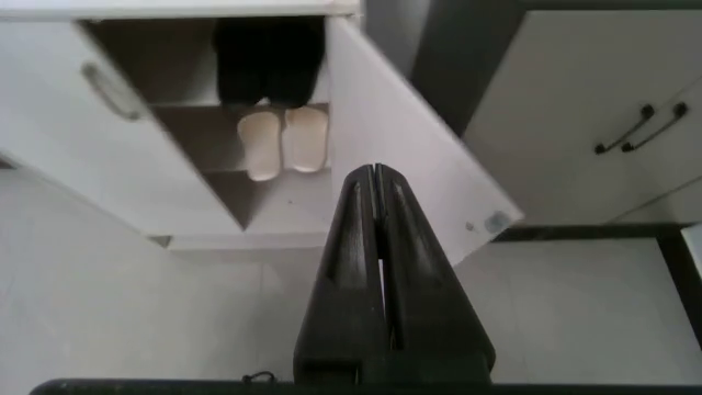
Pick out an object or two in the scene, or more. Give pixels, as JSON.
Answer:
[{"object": "open door", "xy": [406, 143]}]

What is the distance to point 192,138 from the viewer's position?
0.763 metres

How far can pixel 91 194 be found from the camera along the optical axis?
730 mm

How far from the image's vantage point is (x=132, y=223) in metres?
0.877

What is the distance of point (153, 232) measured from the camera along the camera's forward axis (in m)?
0.952

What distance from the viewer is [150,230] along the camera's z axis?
94.3cm

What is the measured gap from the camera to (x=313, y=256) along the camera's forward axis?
101.3 cm
